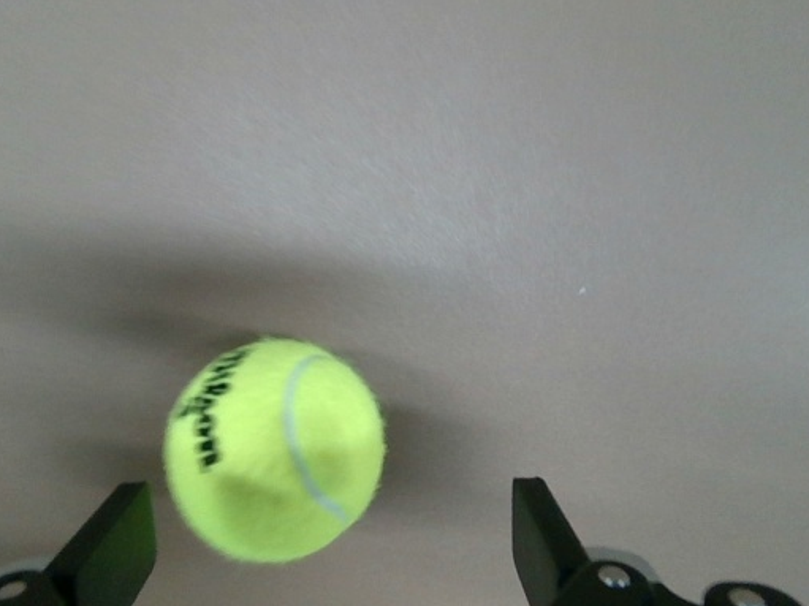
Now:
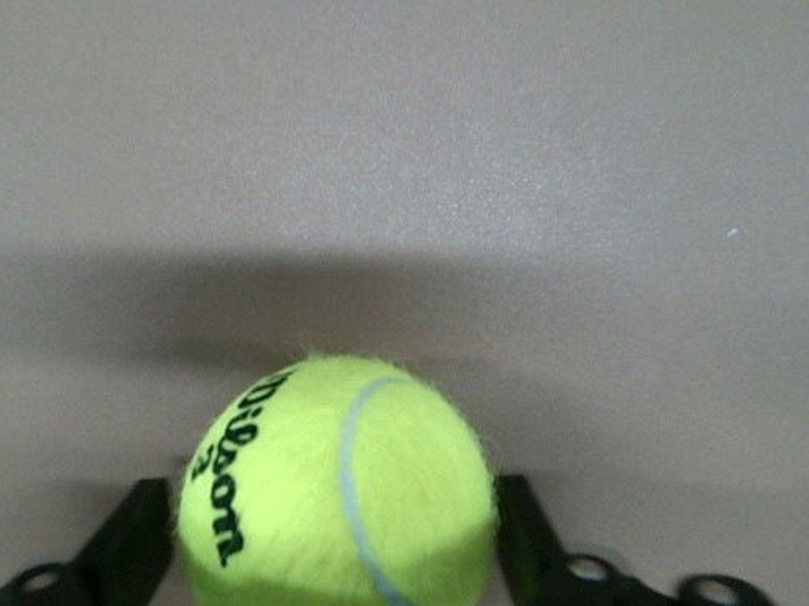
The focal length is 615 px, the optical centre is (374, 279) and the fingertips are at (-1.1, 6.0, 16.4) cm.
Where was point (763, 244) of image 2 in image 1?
[602, 301]
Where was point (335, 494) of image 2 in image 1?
[280, 426]
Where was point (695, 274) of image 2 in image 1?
[554, 315]
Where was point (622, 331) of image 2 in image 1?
[499, 348]
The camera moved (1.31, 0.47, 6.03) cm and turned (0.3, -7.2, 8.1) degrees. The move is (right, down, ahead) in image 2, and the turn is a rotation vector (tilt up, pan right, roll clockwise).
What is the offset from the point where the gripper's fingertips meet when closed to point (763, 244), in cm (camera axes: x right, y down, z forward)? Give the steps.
In image 1: (602, 301)
Lens distortion: small
Corrected for the turn = (602, 301) rotated by (-0.3, 7.2, -8.1) degrees = (696, 266)
Parallax in x = 696 - 763 = -67 px
Pixels from centre = 696 - 374 = 322 px
Depth = (focal length × move right - pixels from centre × move ahead) / parallax = (615 × 1.31 - 322 × 6.03) / (-67) = (805.65 - 1941.66) / (-67) = -1136.01 / (-67) = 17.0 cm
Right of the camera = (x - centre x) × depth / focal length = (763 - 374) × 17.0 / 615 = 10.8 cm
Down from the camera = (y - centre y) × depth / focal length = (244 - 279) × 17.0 / 615 = -1.0 cm
From the fingertips = (right, down, depth) - fingertips = (10.8, -1.0, 17.0) - (-1.1, 6.0, 16.4) = (11.9, -7.0, 0.6) cm
Between the fingers? no
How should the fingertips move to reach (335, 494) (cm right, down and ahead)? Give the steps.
In image 1: (280, 426)
Lens distortion: small
Corrected for the turn = (280, 426) rotated by (-0.3, 7.2, -8.1) degrees = (379, 434)
Parallax in y = 434 - 494 = -60 px
Pixels from centre = 434 - 279 = 155 px
Depth = (focal length × move down - pixels from centre × move ahead) / parallax = (615 × 0.47 - 155 × 6.03) / (-60) = (289.05 - 934.65) / (-60) = -645.6 / (-60) = 10.8 cm
Right of the camera = (x - centre x) × depth / focal length = (335 - 374) × 10.8 / 615 = -0.7 cm
Down from the camera = (y - centre y) × depth / focal length = (494 - 279) × 10.8 / 615 = 3.8 cm
From the fingertips = (right, down, depth) - fingertips = (-0.7, 3.8, 10.8) - (-1.1, 6.0, 16.4) = (0.4, -2.2, -5.6) cm
Between the fingers? no
